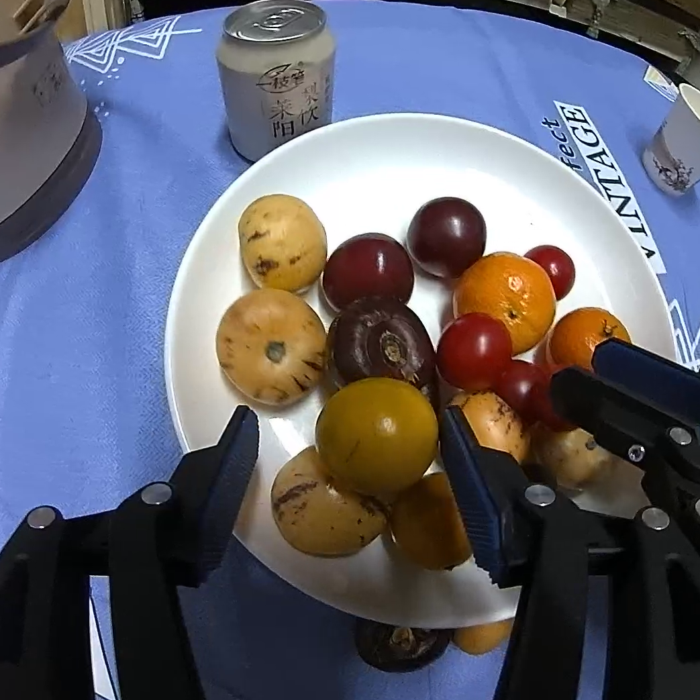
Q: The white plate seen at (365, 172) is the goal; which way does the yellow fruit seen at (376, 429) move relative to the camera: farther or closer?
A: farther
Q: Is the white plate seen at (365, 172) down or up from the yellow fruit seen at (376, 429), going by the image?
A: up
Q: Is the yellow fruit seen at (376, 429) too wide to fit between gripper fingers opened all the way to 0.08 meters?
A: no
